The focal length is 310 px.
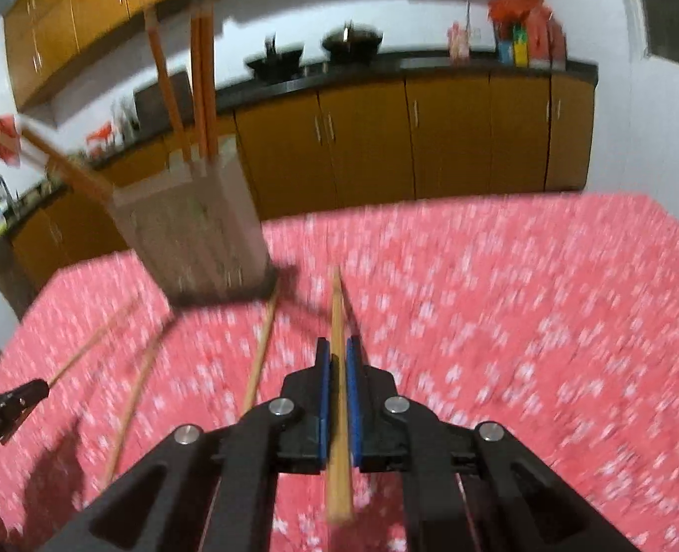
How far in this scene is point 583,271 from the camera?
245 millimetres

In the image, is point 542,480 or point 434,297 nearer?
point 542,480

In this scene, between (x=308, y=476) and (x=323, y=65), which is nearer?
(x=308, y=476)

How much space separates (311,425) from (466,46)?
79.79 inches

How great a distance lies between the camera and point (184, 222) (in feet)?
0.78

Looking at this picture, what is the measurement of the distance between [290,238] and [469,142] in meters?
1.28

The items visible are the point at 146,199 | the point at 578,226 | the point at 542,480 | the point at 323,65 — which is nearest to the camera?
the point at 542,480

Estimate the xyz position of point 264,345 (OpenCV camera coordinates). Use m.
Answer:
(-0.063, 0.059, 0.250)

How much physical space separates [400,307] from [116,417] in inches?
11.18

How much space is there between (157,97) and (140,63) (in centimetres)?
32.6

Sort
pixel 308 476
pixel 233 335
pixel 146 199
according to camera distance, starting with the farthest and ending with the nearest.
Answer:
pixel 233 335
pixel 146 199
pixel 308 476

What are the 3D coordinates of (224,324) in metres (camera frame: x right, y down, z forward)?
(-0.111, 0.047, 0.279)

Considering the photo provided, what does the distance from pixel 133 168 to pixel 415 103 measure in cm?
141.5

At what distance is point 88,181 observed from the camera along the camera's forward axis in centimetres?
18.8

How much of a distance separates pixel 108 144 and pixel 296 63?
142.1cm

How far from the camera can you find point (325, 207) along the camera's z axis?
4.852 ft

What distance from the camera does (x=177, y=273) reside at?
0.28m

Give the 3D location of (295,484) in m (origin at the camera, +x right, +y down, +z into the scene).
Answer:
(-0.027, 0.130, 0.157)

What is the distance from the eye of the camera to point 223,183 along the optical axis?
0.22m

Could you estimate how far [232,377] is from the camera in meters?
0.23

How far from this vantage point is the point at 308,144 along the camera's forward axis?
1275mm

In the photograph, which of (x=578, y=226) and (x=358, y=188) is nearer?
(x=578, y=226)

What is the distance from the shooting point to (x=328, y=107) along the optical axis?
117.6 centimetres
